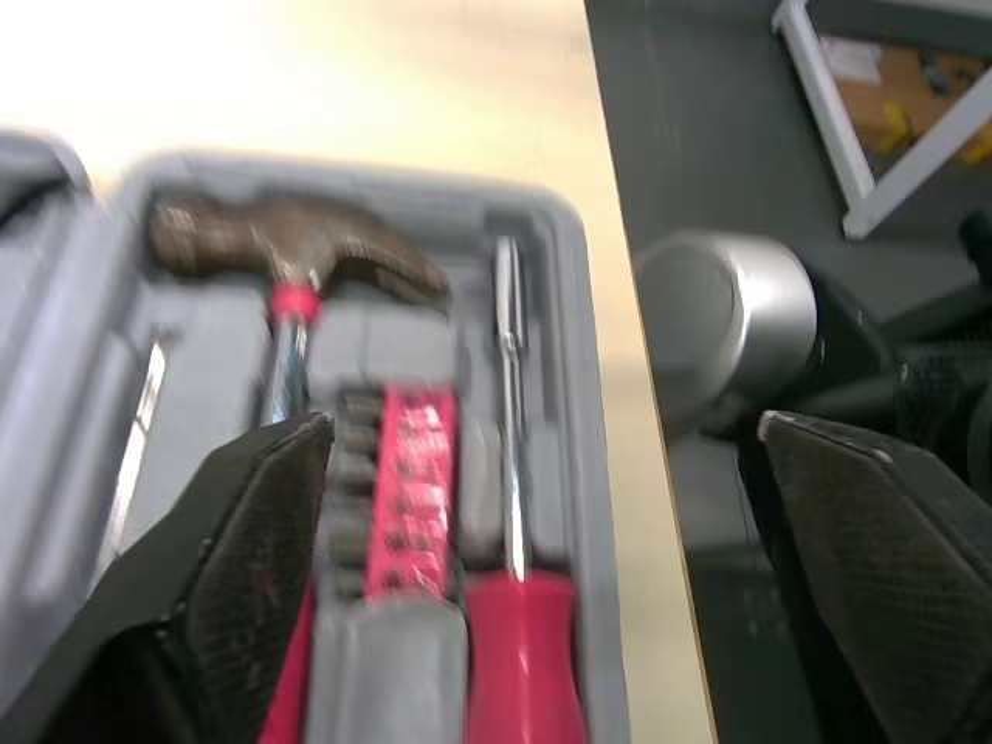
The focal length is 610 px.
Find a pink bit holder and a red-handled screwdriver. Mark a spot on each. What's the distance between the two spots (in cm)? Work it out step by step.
Pink bit holder: at (411, 496), depth: about 12.9 cm
Red-handled screwdriver: at (518, 682), depth: about 11.1 cm
Offset in the image plane: about 3.8 cm
Depth offset = 12.9 - 11.1 = 1.8 cm
Distance = sqrt(offset in the image plane^2 + depth offset^2) = sqrt(3.8^2 + 1.8^2) = 4.2 cm
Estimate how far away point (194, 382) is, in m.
0.134
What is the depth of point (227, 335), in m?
0.140
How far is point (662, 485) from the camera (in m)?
0.158
